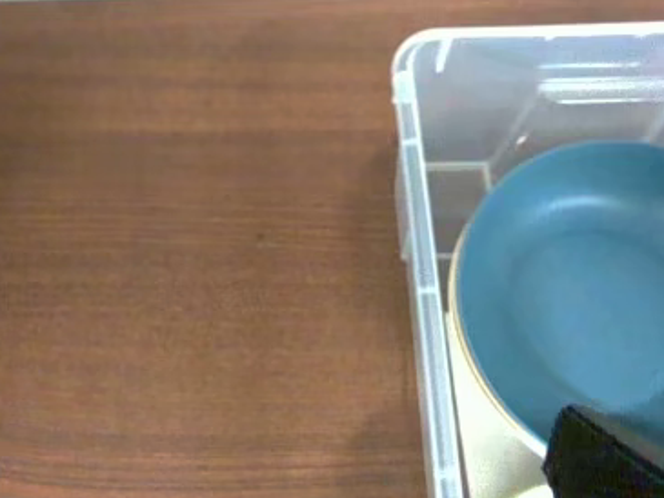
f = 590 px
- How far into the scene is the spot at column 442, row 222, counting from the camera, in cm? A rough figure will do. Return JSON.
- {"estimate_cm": 44}
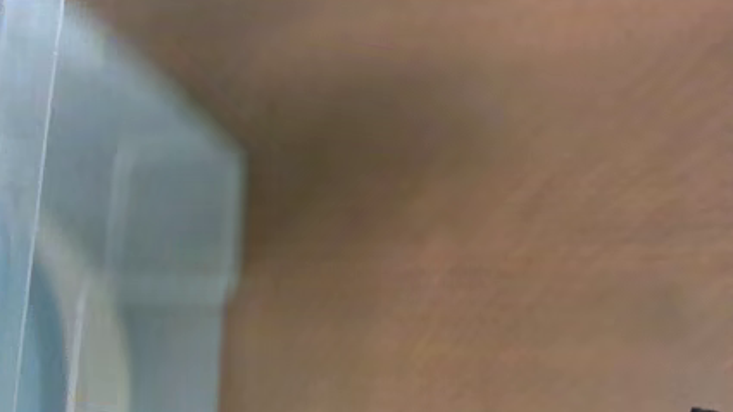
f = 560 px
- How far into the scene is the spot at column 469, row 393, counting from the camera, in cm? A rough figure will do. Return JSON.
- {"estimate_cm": 22}
